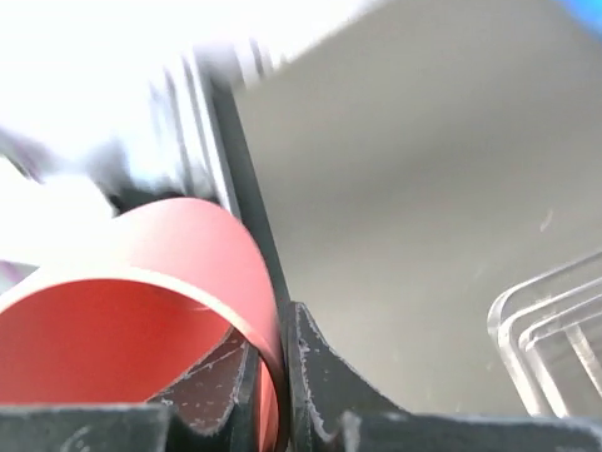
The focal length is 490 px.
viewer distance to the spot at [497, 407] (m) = 0.354
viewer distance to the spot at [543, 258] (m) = 0.376
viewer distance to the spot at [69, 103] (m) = 0.661
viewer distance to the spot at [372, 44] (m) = 0.521
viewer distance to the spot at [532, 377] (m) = 0.352
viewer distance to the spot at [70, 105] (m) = 0.666
